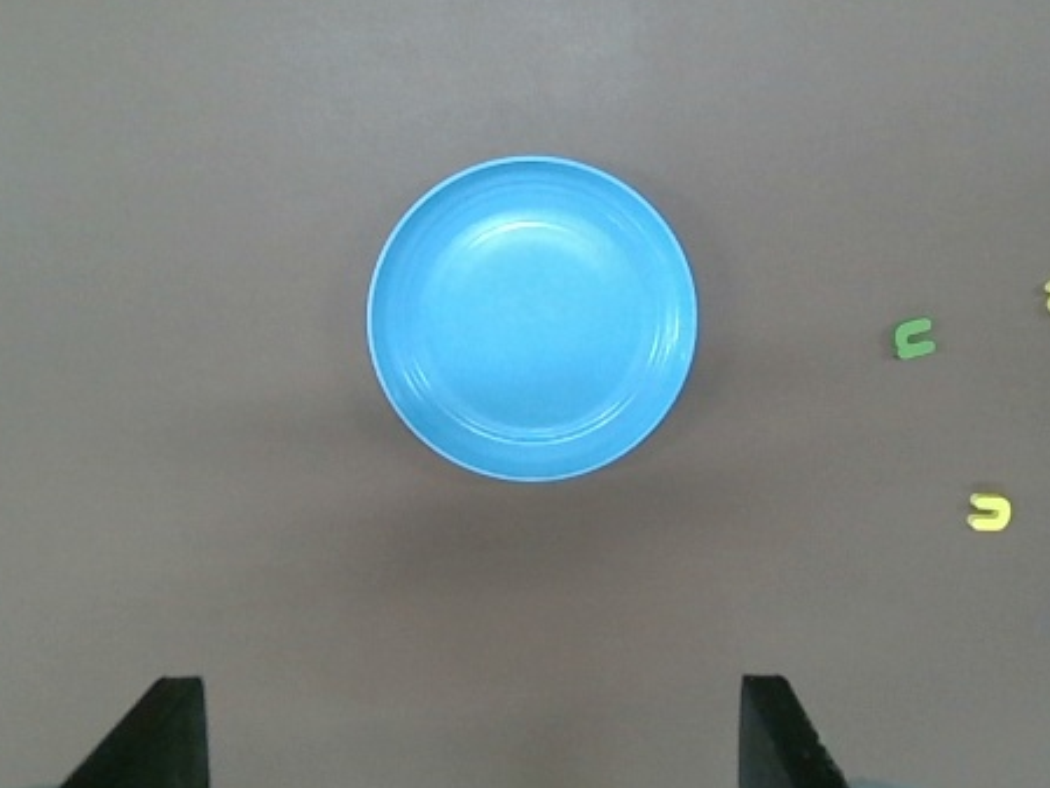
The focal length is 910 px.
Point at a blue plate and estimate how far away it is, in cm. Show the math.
Position in the image: (532, 319)
Endpoints: (368, 319), (698, 319)
Apparent size = 698 - 368 = 330 px
Physical size ≈ 19.8 cm
Depth = focal length * physical size / apparent size = 910 * 19.8 / 330 = 54.6 cm
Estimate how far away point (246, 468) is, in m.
0.583
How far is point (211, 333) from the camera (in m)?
0.567
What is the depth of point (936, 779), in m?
0.629
